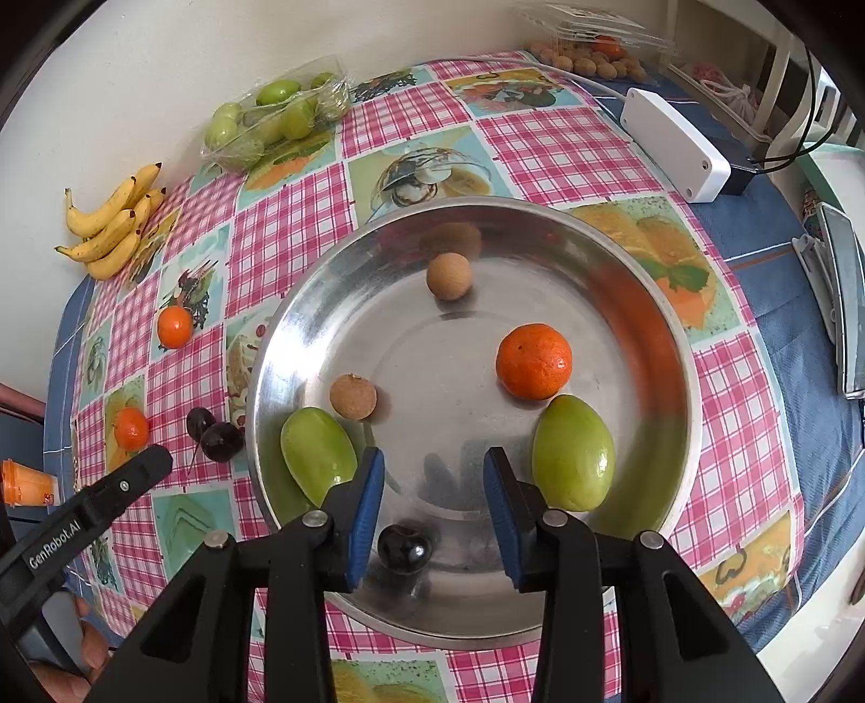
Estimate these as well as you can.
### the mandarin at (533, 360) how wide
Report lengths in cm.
Best guess: 3.6cm.

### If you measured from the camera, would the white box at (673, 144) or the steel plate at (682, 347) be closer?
Going with the steel plate.

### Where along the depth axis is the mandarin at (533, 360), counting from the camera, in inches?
Roughly 5.6in.

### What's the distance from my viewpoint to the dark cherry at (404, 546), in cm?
Maybe 14.1cm.

